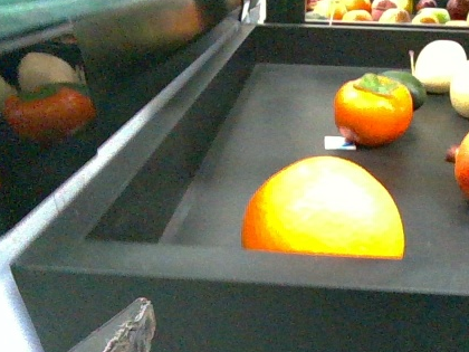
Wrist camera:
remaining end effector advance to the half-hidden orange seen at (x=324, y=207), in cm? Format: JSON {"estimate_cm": 12.5}
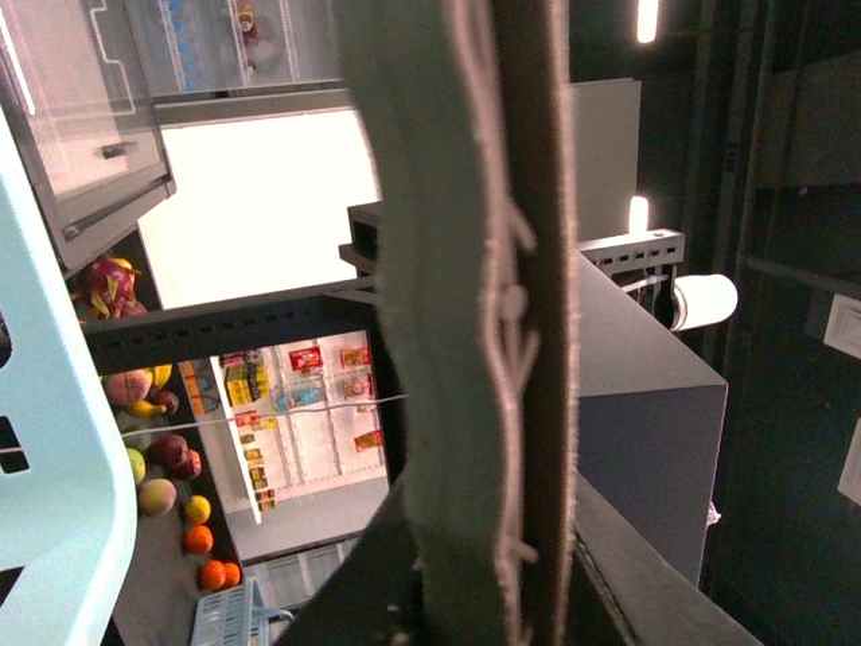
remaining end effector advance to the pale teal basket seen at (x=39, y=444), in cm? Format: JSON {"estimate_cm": 7.7}
